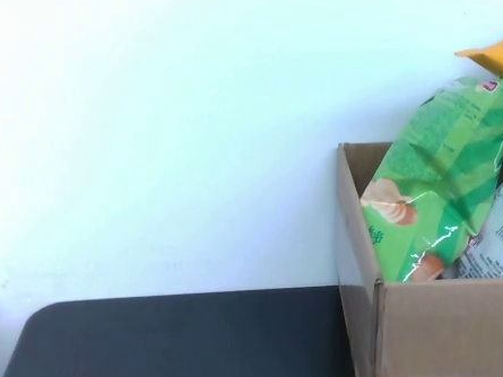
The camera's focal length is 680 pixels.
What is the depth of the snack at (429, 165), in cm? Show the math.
Actual span: about 8.1 cm
Opposite edges: (393, 144), (491, 202)
Span in pixels = sqrt((491 - 393)^2 + (202 - 144)^2) = 114 px
Distance = focal length * actual span / span in pixels = 680 * 8.1 / 114 = 48.3 cm
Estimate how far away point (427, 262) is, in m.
0.483
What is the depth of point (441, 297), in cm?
41.6
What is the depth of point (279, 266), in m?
0.646
